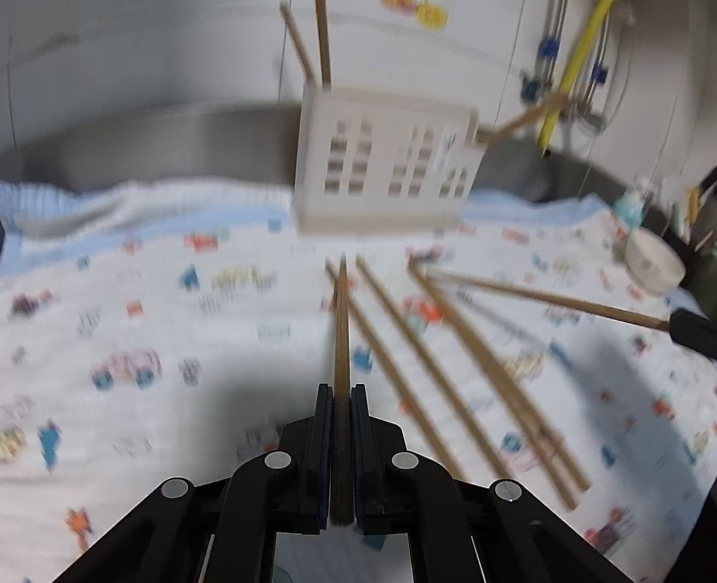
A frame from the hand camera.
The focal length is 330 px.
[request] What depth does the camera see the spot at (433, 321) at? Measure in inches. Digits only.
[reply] 9.9
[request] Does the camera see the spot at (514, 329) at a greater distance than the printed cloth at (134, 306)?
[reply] Yes
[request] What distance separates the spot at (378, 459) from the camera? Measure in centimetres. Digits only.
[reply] 7.8
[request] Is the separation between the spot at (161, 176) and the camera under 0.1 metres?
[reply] No
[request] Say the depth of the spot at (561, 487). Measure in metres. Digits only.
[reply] 0.153
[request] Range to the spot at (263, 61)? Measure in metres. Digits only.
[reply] 0.290
